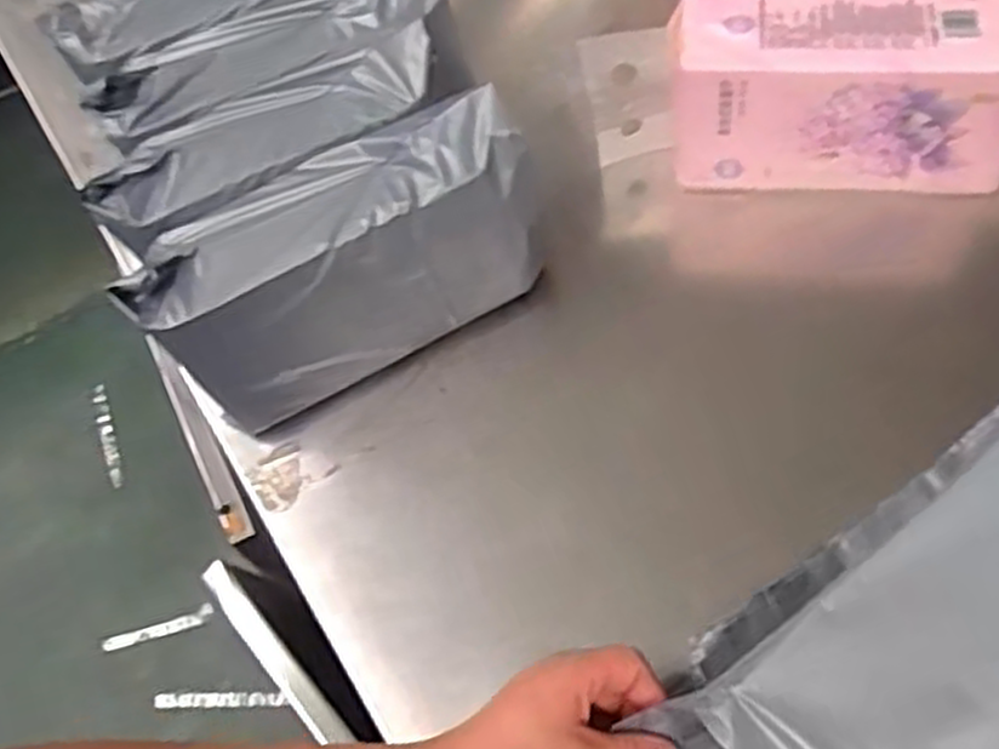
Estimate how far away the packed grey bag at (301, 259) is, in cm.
63.2
